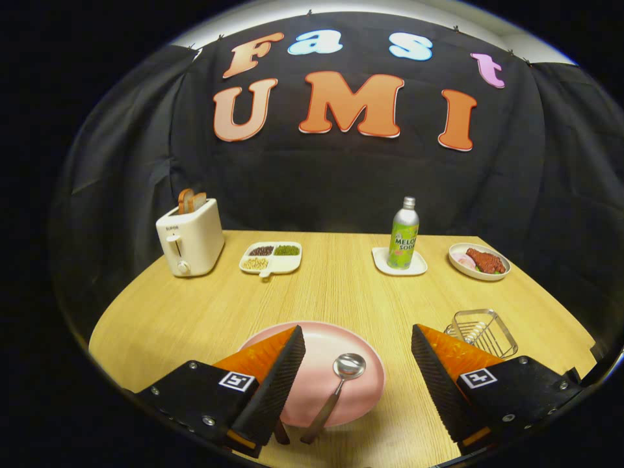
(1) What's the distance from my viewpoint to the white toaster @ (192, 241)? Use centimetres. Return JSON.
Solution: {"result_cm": 43.9}
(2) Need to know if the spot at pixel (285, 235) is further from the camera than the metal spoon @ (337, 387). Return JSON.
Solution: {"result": true}
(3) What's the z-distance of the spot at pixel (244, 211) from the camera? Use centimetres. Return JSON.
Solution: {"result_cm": 85.8}
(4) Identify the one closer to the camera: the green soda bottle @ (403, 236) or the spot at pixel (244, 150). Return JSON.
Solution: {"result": "green soda bottle @ (403, 236)"}
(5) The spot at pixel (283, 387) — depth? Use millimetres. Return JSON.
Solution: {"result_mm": 85}
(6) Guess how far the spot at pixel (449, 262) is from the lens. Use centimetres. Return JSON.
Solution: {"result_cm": 48.0}
